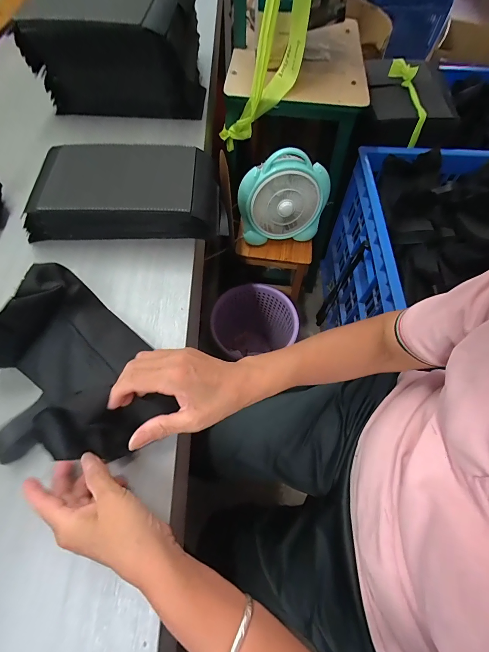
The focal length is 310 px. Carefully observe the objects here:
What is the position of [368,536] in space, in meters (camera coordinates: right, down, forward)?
(0.140, 0.237, 0.345)

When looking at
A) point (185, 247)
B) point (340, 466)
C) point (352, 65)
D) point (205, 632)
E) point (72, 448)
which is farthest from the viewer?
point (352, 65)

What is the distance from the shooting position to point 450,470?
0.902 feet

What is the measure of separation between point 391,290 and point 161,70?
0.63m

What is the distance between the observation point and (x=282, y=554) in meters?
0.45

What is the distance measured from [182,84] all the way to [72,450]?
0.67 meters

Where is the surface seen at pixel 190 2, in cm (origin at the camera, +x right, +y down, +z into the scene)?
(-12.1, -72.8, 68.9)

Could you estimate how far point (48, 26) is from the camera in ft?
1.64

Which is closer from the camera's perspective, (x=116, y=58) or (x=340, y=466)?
(x=340, y=466)

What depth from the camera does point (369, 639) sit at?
14.14 inches

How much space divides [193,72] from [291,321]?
2.256ft

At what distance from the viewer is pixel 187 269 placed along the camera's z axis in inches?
19.11

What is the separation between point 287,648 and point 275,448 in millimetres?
223

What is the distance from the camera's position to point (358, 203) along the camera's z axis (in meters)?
0.88

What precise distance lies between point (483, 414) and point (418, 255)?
1.881 ft

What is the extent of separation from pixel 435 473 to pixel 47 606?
0.39 metres

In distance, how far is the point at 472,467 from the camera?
0.25 m

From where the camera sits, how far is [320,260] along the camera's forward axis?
1257 millimetres

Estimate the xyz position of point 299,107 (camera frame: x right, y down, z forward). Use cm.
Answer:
(12.6, -50.3, 70.3)

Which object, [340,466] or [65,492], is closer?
[65,492]

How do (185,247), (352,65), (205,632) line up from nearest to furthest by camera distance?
1. (205,632)
2. (185,247)
3. (352,65)

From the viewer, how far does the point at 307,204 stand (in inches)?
31.40

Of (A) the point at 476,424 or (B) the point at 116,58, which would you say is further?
(B) the point at 116,58
